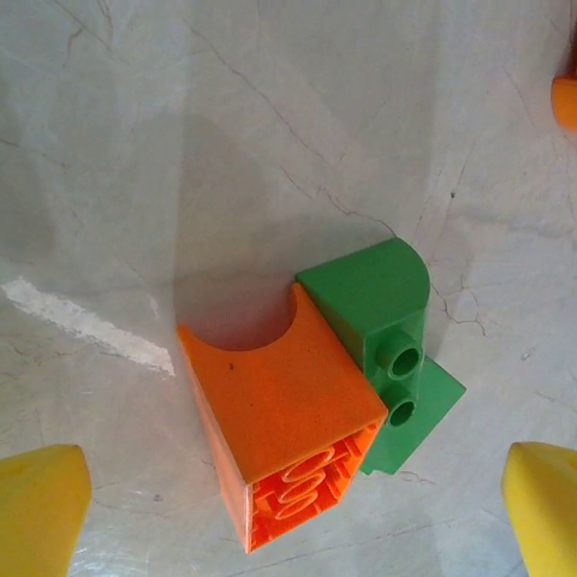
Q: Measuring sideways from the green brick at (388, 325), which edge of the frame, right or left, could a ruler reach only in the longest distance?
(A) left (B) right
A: (A)
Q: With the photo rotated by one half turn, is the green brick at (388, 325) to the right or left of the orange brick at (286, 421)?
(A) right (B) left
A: (B)
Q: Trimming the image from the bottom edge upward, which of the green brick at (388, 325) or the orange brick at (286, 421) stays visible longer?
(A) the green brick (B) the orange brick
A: (A)
